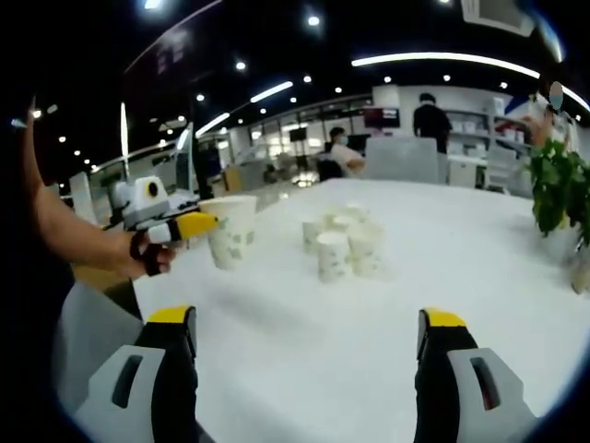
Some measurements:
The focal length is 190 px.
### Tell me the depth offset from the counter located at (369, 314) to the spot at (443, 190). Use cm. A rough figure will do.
Around 50 centimeters

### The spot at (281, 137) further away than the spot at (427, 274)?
Yes

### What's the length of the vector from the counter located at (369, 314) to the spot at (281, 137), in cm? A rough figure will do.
Around 587 centimeters

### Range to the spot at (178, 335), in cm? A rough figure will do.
Around 7 centimeters

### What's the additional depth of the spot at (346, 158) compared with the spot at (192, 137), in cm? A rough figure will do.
Around 172 centimeters

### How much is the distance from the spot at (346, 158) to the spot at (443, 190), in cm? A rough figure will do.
Around 159 centimeters

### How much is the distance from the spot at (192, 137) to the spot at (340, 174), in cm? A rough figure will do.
Around 406 centimeters

